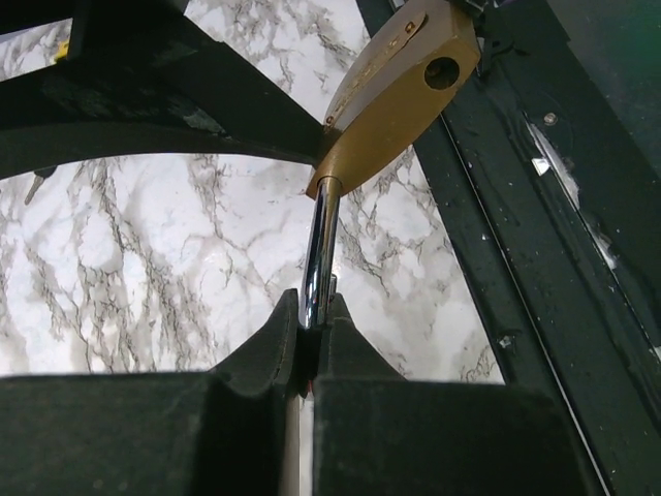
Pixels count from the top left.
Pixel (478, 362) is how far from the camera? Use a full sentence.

Relative to the camera, pixel (478, 362) sits at a depth of 0.292 m.

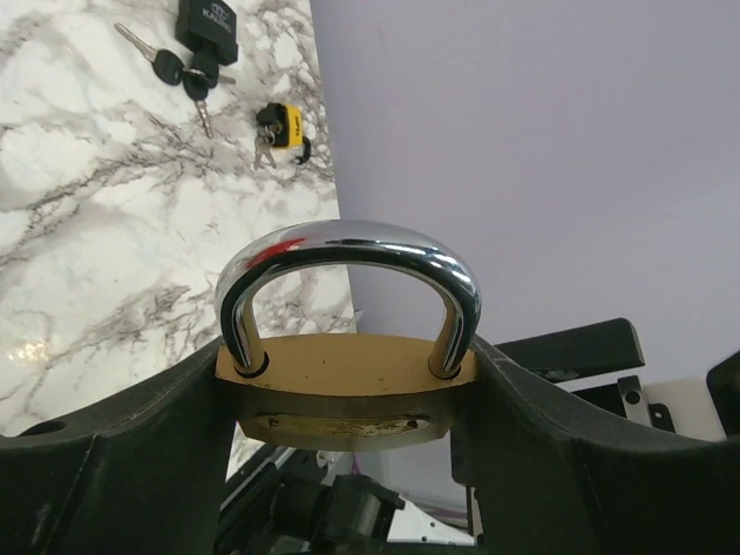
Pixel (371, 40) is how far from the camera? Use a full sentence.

Relative to the camera, pixel (371, 40) sits at a depth of 0.627 m.

